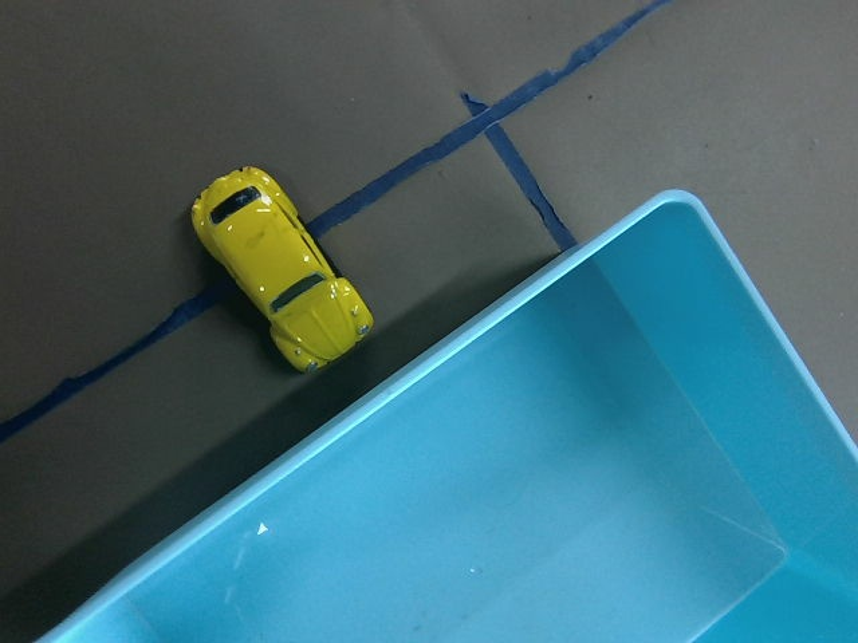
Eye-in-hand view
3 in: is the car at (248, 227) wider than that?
no
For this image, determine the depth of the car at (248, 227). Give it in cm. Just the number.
29.4
